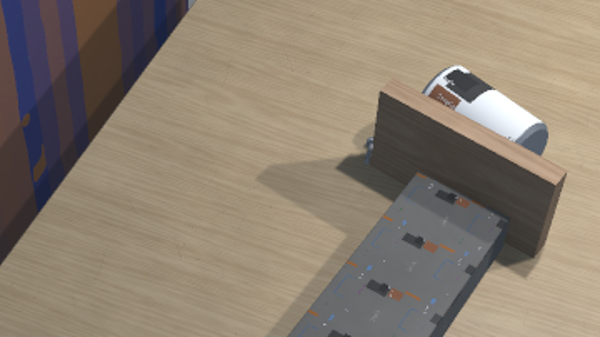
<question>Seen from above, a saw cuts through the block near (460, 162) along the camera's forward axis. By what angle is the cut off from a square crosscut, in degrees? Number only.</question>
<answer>37</answer>
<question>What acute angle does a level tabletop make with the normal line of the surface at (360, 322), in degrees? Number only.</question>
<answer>90</answer>
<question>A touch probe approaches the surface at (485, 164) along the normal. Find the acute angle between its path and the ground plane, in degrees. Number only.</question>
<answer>0</answer>
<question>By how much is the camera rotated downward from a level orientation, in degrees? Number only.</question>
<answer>47</answer>
